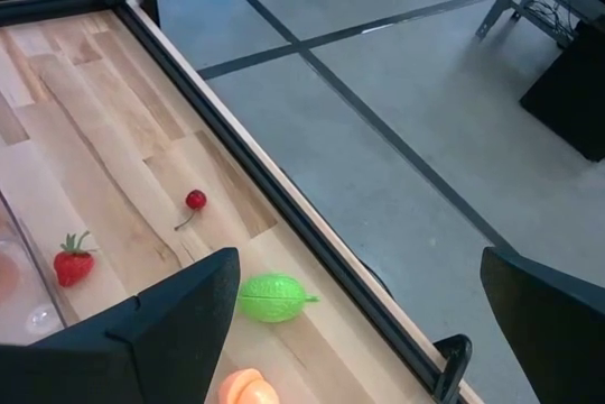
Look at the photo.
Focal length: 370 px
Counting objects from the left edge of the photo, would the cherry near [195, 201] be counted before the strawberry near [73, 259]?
no
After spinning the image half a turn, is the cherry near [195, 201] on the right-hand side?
yes
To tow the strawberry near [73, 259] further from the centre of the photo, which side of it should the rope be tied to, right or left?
left
